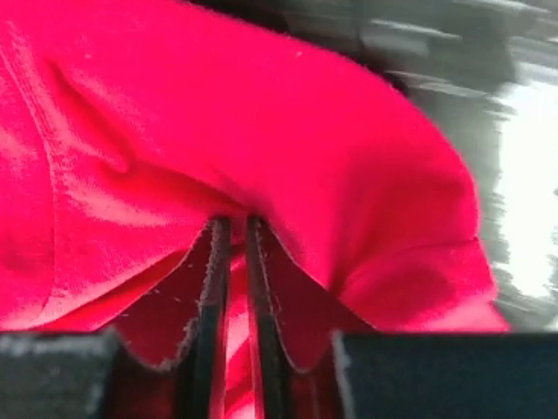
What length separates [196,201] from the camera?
0.432 feet

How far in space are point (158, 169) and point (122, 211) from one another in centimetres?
1.3

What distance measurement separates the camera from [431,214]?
0.136 m

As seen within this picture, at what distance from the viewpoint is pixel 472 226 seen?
0.453 ft

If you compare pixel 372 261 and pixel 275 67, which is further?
pixel 372 261

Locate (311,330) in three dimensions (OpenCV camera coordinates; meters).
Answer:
(0.004, 0.016, 0.082)

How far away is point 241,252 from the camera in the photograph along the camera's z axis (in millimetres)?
137

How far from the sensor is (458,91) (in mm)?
131

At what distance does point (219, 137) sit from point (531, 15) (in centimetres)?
6.8

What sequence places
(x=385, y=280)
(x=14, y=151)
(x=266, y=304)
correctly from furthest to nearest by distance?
(x=385, y=280)
(x=14, y=151)
(x=266, y=304)

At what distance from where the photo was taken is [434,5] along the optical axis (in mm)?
116

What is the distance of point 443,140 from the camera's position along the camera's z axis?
5.11 inches

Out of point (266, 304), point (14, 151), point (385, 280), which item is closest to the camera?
point (266, 304)

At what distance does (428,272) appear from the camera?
137 mm

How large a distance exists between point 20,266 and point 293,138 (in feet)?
0.222

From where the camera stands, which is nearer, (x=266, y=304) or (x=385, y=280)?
(x=266, y=304)

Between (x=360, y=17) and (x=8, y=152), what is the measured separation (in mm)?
76

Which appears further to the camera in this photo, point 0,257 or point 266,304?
point 0,257

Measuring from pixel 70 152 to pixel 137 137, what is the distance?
0.55 inches

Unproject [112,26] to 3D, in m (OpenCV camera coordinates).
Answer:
(-0.031, -0.034, 0.106)

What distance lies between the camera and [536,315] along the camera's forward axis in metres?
0.193

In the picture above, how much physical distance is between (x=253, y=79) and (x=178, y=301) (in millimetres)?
47

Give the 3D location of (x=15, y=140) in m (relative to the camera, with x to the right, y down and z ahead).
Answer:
(-0.053, -0.014, 0.116)
